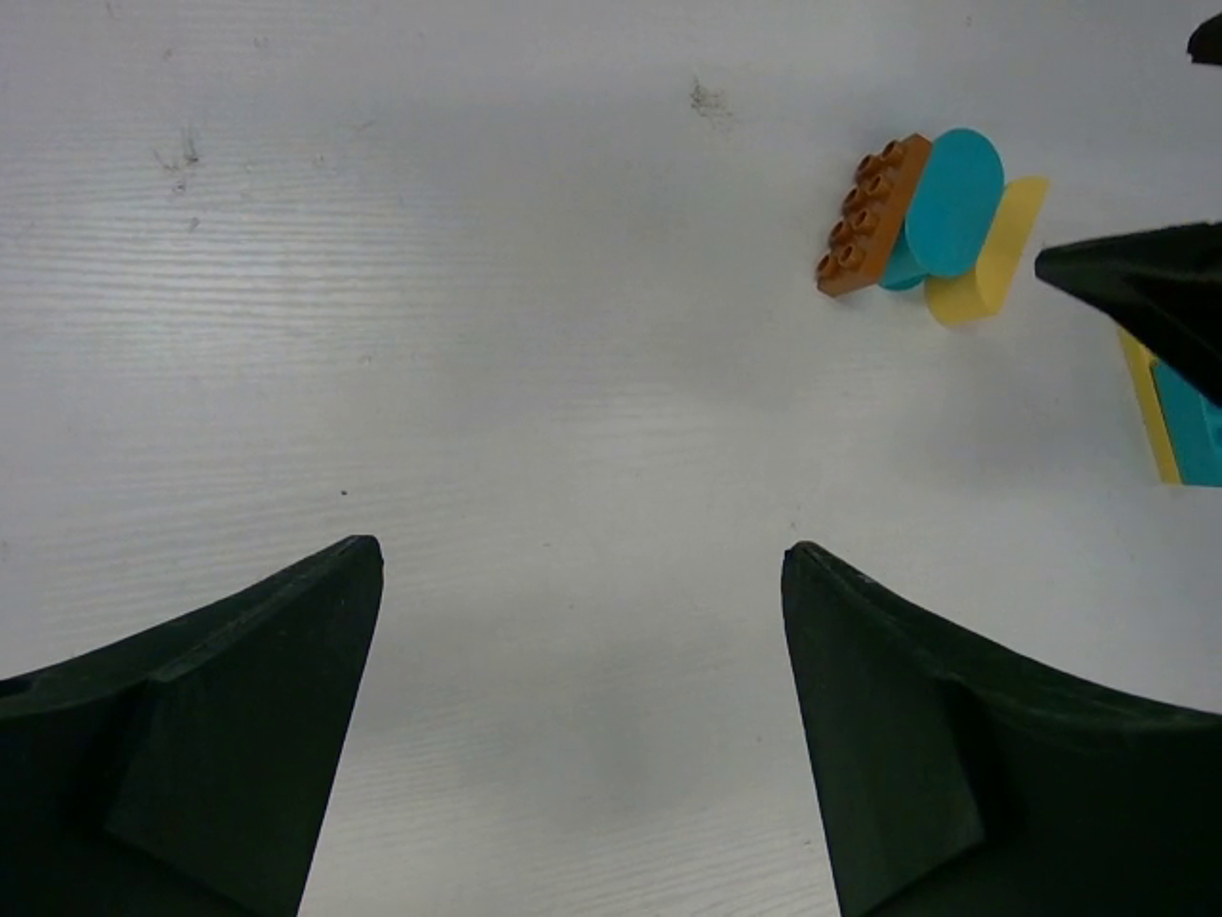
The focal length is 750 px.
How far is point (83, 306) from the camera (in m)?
0.239
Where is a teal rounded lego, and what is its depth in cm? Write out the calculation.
Position in the image: (957, 199)
Opposite edges: (927, 275), (981, 134)
Apparent size = √((981 − 927)² + (275 − 134)²) = 151 px
Real size ≈ 6.3 cm
Depth = focal length × real size ÷ apparent size = 750 × 6.3 ÷ 151 = 31.3 cm
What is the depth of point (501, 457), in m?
0.279
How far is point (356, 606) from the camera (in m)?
0.136
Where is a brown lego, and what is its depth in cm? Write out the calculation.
Position in the image: (863, 237)
Opposite edges: (839, 295), (904, 140)
Apparent size = √((904 − 839)² + (295 − 140)²) = 168 px
Real size ≈ 6.4 cm
Depth = focal length × real size ÷ apparent size = 750 × 6.4 ÷ 168 = 28.6 cm
